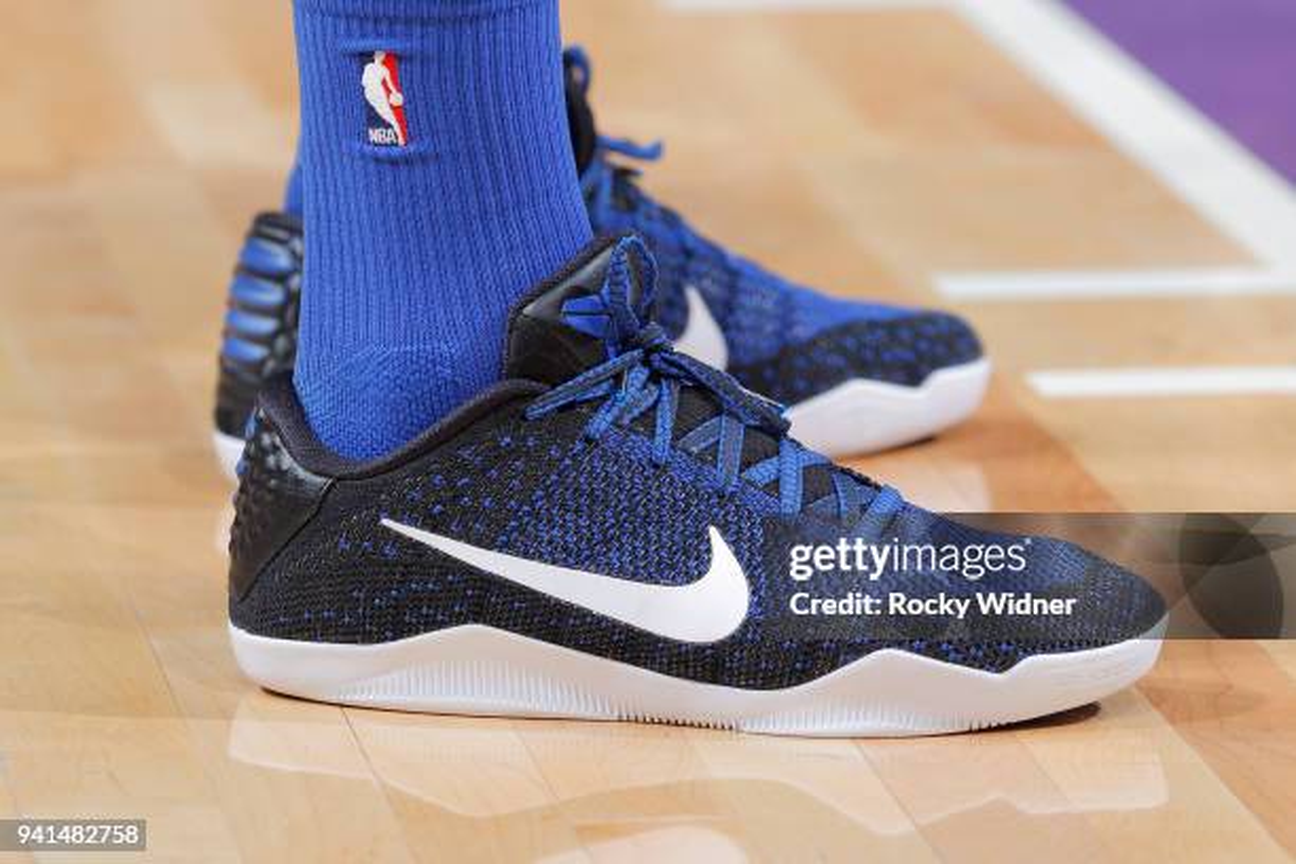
What's the distance from my viewpoint to the shoe tongue near [579, 312] (metres)? A rough figure will do.
1.3 m
What's the distance from my viewpoint to the white rubber sole near [674, 699] (metres)? A rough figure will do.
1.3 m
What's the distance from my viewpoint to the nike swoosh logo near [621, 596] (metres)? A rough figure will do.
1.3 m
What's the distance from my viewpoint to the blue and black sneaker near [649, 555] (metres)? A rough figure will do.
1.3 m
What's the distance from my viewpoint to the spot at [56, 564] (metres)? A rough figure will do.
1.5 m
What's the distance from my viewpoint to the spot at [5, 394] (metres)? A rough figure will do.
1.6 m
How far away from the viewer does the spot at [473, 30] sit (metres)? A rough figure will do.
1.3 m
What depth would a depth sensor at the camera report for the spot at [824, 346] (metres)? A rough figure will do.
1.6 m
